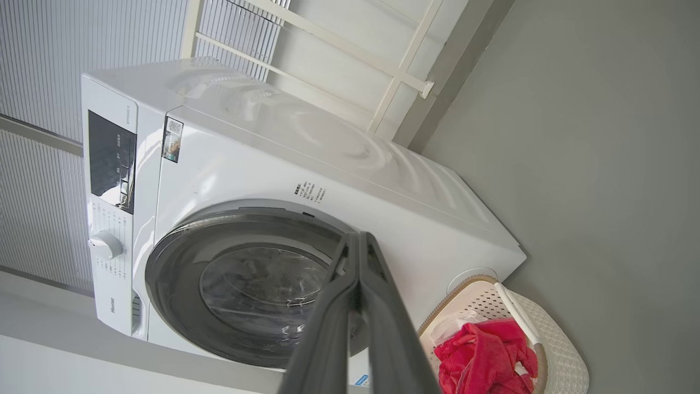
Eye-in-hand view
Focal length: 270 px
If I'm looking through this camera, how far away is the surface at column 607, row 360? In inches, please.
15.0 in, roughly.
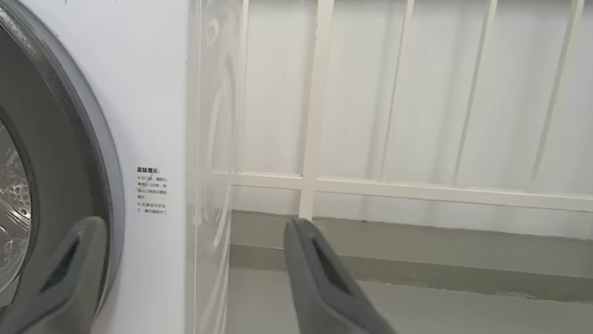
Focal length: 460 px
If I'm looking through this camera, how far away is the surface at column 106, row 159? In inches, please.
15.4 in, roughly.
